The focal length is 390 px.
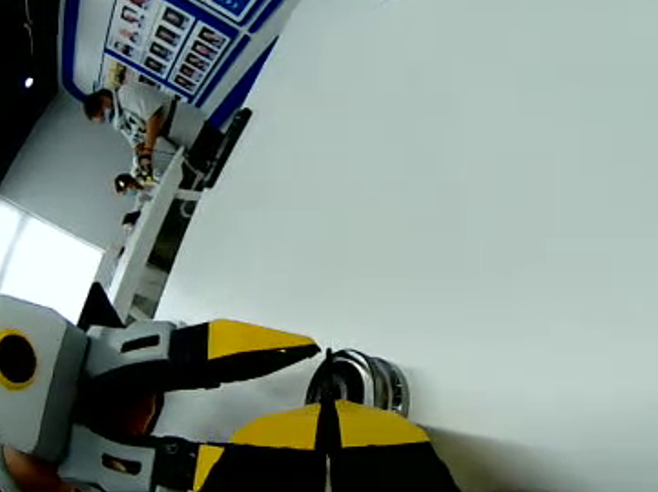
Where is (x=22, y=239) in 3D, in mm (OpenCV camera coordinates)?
(-3603, -8, 3490)

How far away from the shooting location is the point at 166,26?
261.8cm

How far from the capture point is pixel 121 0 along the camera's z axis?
2368 millimetres

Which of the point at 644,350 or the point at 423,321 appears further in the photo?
the point at 423,321

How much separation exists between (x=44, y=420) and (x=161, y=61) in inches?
146.50

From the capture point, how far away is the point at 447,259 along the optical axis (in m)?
0.151

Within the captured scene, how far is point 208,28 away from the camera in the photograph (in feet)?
8.474

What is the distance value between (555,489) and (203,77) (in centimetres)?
370.8

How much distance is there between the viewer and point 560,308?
10.3 cm

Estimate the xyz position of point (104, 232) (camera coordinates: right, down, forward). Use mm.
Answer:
(-2662, -127, 4031)

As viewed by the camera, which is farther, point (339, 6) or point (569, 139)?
point (339, 6)

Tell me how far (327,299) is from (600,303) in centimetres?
14.2

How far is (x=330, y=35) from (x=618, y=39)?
414 mm

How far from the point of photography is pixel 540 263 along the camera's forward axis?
0.379ft

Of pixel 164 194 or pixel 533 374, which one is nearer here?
pixel 533 374

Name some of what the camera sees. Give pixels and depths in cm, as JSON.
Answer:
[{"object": "metal wheel", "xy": [356, 379], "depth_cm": 13.6}]

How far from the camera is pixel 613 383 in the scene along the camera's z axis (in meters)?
0.079

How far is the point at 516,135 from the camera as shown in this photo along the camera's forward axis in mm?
145
